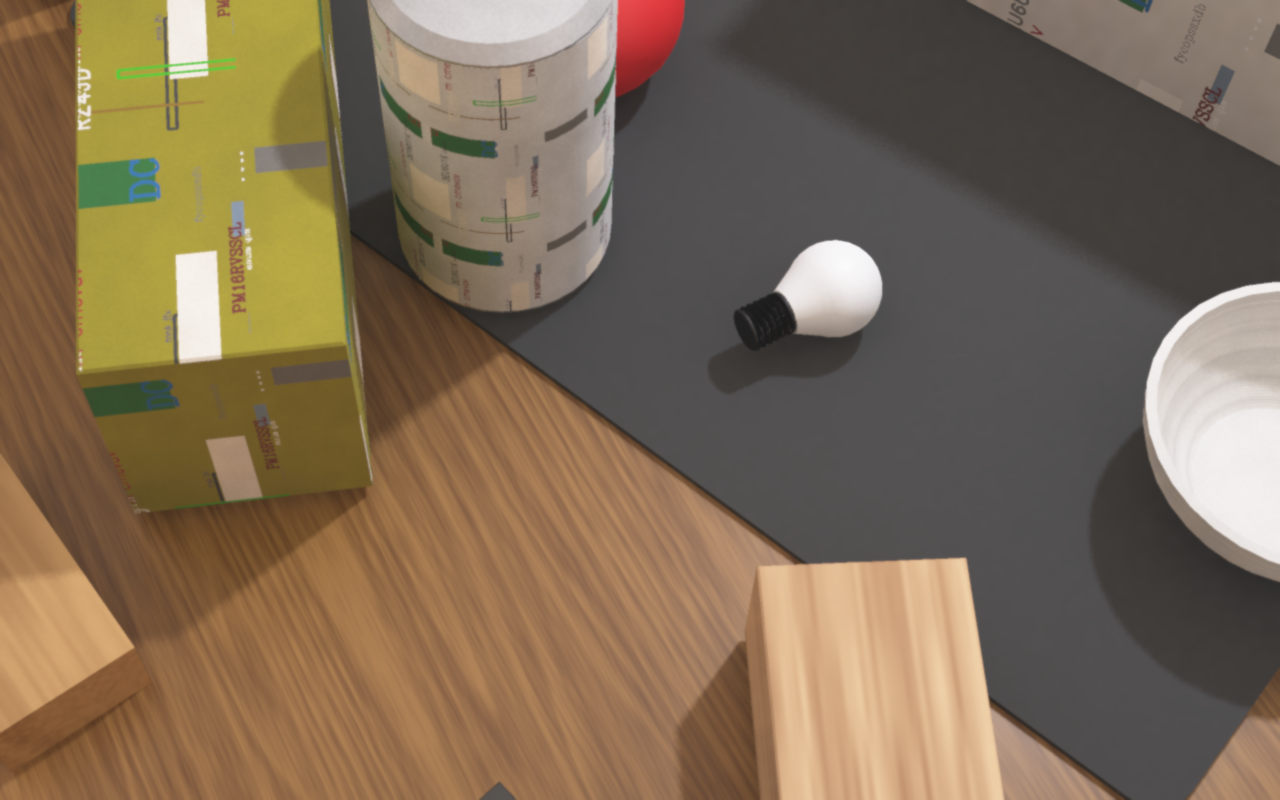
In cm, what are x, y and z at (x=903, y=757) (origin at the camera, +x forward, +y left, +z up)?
(48.0, -6.5, -8.8)

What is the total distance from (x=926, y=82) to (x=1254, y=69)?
0.104m

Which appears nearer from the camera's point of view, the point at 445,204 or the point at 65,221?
the point at 445,204

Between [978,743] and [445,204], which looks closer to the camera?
[978,743]

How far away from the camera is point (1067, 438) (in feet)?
1.894

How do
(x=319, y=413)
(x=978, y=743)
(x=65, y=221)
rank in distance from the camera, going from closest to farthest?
(x=978, y=743) < (x=319, y=413) < (x=65, y=221)

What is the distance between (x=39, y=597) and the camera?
51.8 cm

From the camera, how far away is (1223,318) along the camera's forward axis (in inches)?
22.20

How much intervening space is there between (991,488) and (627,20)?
17.9 cm

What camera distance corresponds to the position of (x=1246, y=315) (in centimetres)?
56.6

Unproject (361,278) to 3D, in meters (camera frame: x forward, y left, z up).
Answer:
(0.602, 0.086, 0.038)

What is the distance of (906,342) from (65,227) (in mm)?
264

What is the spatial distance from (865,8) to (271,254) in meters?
0.249

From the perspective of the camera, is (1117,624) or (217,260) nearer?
(217,260)

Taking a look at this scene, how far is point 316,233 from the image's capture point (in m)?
0.512

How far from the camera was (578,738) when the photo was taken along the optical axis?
52.8 centimetres

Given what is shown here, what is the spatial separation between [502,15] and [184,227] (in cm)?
10.1

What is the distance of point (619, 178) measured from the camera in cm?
62.1

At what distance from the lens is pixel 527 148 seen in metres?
0.522

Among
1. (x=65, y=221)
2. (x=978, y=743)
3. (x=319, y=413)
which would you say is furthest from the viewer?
(x=65, y=221)

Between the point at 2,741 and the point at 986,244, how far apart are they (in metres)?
0.325

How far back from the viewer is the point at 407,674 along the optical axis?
536mm

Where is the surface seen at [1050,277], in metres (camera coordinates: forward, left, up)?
(0.607, -0.128, 0.038)
